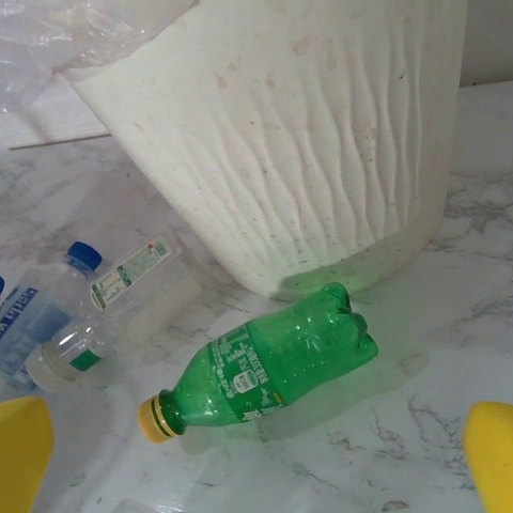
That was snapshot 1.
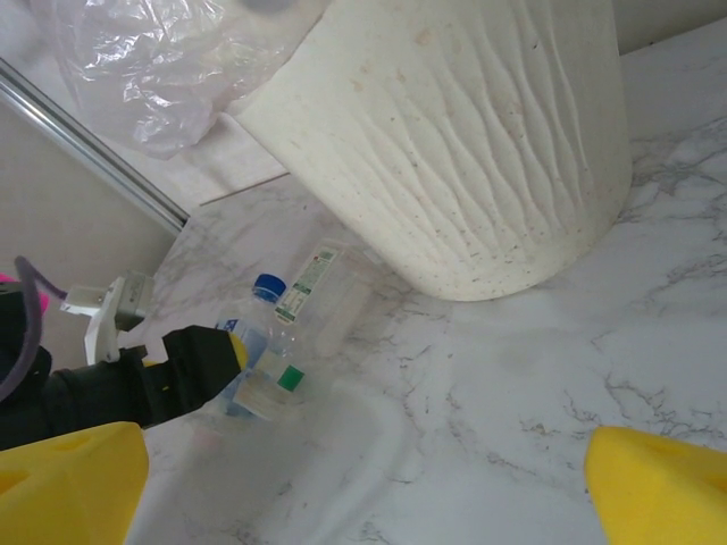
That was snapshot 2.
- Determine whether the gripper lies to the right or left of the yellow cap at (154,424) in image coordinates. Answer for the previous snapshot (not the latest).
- right
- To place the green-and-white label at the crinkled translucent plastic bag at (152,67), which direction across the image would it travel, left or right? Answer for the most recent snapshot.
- left
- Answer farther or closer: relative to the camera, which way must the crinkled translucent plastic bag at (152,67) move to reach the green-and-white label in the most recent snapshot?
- farther
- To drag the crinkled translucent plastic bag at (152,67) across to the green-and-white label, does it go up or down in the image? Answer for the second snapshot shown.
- down
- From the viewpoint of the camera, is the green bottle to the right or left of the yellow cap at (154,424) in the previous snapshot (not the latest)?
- right
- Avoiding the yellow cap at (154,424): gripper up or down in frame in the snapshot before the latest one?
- up
